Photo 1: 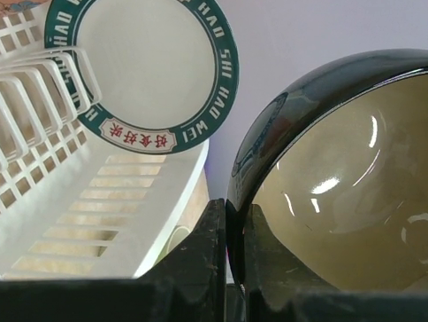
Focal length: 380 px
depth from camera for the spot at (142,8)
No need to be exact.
About 37 cm.
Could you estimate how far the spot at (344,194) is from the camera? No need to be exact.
Looks like 18 cm.
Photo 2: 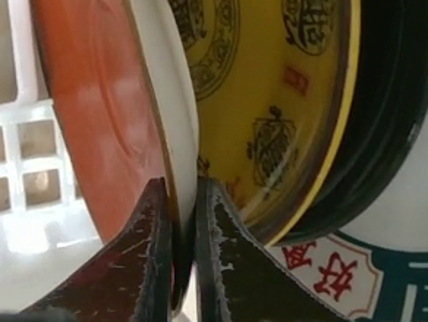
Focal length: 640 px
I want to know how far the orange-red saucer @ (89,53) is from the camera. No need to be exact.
I'd estimate 18 cm.
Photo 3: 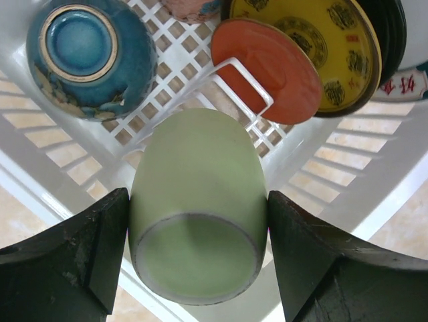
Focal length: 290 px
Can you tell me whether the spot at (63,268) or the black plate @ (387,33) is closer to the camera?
The spot at (63,268) is nearer.
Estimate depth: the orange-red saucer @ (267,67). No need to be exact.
26 cm or so.
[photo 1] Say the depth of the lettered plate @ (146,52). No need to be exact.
Somewhere near 40 cm.
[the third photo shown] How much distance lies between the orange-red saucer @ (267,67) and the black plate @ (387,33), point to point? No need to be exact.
Around 9 cm.
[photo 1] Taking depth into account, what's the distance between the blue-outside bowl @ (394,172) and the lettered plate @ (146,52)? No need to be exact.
About 29 cm.
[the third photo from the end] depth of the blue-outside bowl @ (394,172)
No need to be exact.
18 cm, roughly.
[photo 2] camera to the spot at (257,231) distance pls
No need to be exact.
Around 17 cm.
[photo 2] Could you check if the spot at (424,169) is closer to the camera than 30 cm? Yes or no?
yes
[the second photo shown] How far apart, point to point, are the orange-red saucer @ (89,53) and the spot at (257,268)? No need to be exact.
Looks like 10 cm.
